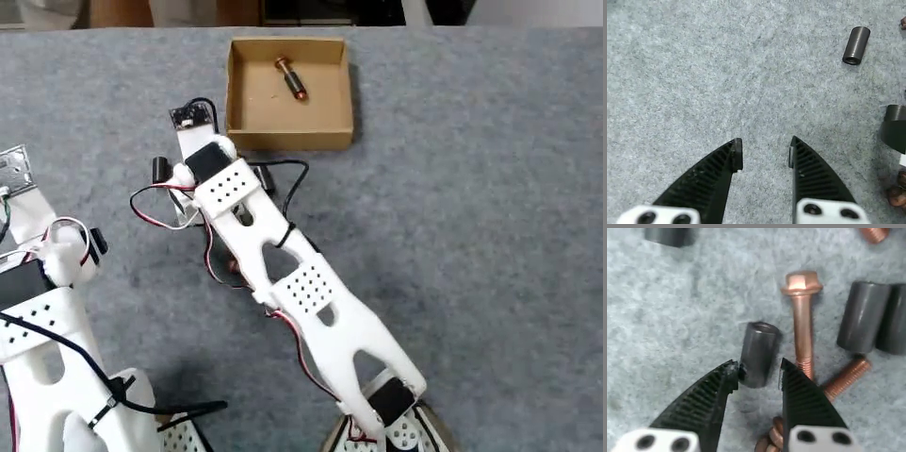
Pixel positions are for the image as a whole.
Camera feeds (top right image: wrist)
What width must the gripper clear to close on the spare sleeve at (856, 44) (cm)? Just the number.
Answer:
1.6
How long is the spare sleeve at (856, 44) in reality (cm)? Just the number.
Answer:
3.4
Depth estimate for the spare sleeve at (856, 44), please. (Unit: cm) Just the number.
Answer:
19.0
